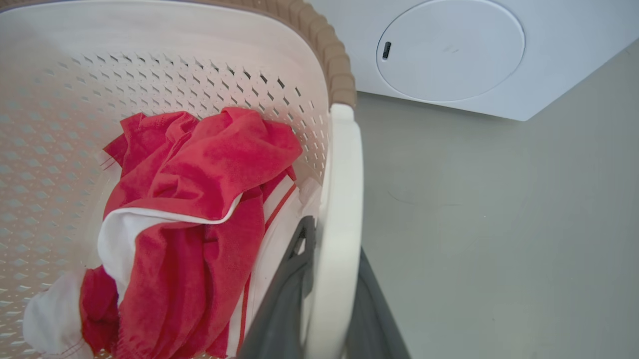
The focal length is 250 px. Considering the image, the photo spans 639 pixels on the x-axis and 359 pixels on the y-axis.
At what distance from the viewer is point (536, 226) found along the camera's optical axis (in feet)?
0.711

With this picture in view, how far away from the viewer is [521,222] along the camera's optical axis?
22.0cm

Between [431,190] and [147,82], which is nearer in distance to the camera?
[147,82]

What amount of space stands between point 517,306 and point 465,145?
155 mm

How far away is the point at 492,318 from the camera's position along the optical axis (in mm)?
204

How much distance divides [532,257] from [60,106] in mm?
406

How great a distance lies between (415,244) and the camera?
8.95 inches

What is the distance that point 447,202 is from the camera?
0.233 m

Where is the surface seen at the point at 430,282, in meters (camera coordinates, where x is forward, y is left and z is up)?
(0.217, -0.098, -0.077)

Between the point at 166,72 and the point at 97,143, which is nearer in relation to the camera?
the point at 166,72

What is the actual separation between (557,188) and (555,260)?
6.7 cm

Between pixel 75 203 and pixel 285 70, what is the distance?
0.218 metres

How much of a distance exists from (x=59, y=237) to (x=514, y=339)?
1.287 feet

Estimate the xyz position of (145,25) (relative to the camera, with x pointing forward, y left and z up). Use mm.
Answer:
(138, 103, 101)

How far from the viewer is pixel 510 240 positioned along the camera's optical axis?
0.217 meters

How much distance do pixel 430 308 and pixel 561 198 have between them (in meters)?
0.162

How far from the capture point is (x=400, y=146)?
0.823 ft

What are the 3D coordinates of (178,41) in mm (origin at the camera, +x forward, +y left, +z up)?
(142, 85, 93)

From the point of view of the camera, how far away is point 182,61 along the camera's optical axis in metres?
0.153

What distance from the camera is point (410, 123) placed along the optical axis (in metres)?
0.256
